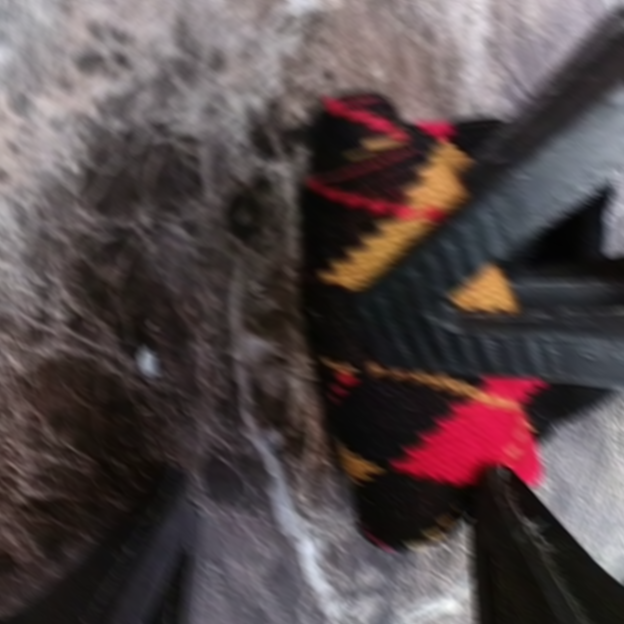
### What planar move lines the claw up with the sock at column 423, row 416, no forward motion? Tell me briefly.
The move is 1.6 centimeters right and 2.2 centimeters up.

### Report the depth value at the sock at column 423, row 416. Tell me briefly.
9.0 centimeters or so.

